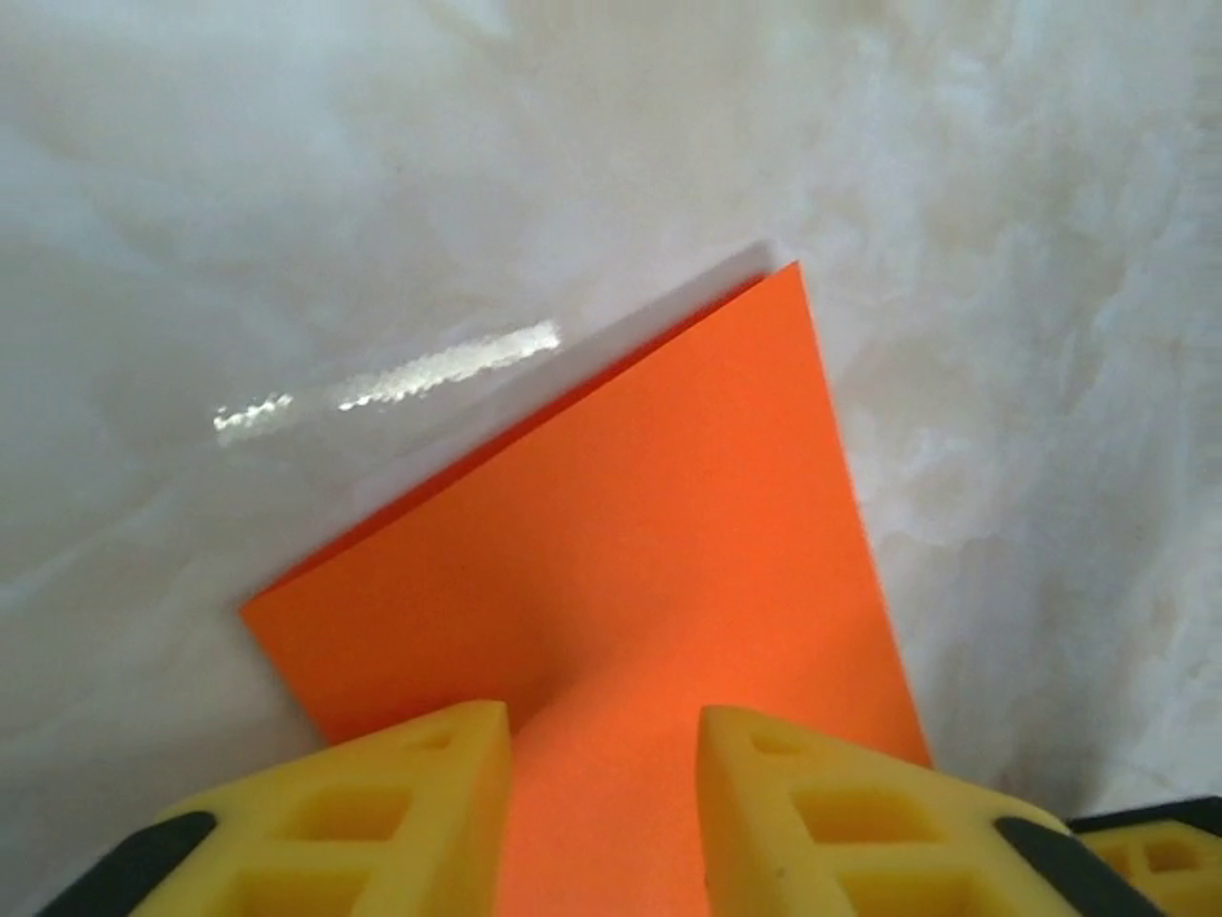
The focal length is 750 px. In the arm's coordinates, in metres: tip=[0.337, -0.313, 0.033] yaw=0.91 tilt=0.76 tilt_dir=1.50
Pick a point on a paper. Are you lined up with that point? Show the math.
Paper: at (632, 516)
Going straight down, the gripper lands at: (542, 705)
Gap right in the picture ≈ 0.015 m
Gap up in the picture ≈ 0.026 m
Picture right, in the arm's axes = (cos(yaw), sin(yaw)) = (cos(0.91), sin(0.91)) = (0.614, 0.790)
Picture up, in the arm's axes = (-sin(yaw), cos(yaw)) = (-0.790, 0.614)
Move = gap right × picture right + gap up × picture up = 0.015 × (0.614, 0.790) + 0.026 × (-0.790, 0.614) = (-0.011, 0.028) m
Target = tip + move = (0.337, -0.313) + (-0.011, 0.028) = (0.326, -0.285) m
Length of the move = √((-0.011)² + 0.028²) = 0.030 m
Lined up (within 0.02 m)? 0.030 ≥ 0.02, so no
